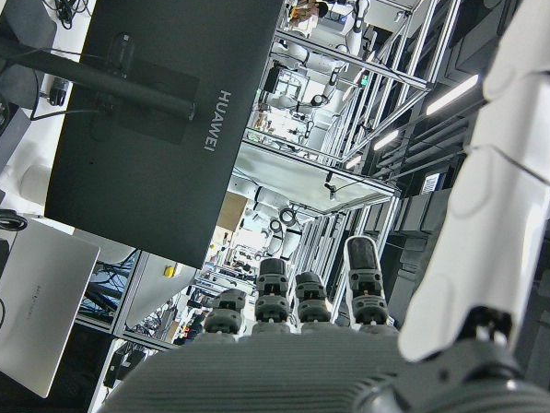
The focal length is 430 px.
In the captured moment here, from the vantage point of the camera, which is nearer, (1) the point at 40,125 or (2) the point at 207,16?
(2) the point at 207,16

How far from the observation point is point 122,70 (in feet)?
2.47

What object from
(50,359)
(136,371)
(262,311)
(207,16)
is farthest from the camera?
(50,359)

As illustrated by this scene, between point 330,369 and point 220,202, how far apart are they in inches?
26.92

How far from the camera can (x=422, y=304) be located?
8.5 cm

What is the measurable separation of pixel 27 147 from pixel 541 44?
962mm

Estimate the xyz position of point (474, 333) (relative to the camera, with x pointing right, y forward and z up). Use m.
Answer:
(0.036, 0.076, -0.023)

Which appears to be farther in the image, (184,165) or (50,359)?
(50,359)

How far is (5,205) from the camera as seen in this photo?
2.825ft

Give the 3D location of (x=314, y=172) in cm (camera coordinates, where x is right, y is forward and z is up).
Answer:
(23.5, 253.8, 19.9)

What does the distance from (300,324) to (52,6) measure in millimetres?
823

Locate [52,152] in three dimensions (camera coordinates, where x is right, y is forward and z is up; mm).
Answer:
(-501, 965, 122)

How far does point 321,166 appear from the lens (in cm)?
233.5

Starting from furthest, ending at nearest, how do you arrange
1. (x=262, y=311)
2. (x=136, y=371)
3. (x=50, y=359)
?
(x=50, y=359), (x=262, y=311), (x=136, y=371)

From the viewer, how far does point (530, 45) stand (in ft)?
0.28

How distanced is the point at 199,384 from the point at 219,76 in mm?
703

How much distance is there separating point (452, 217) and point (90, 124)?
782 mm

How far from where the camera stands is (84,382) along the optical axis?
2214 mm

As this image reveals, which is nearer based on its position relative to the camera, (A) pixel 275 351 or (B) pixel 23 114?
(A) pixel 275 351

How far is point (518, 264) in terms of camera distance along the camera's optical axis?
7.7cm

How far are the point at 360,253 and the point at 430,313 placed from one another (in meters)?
0.13

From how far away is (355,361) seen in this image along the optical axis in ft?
0.32

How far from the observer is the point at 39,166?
2.993ft
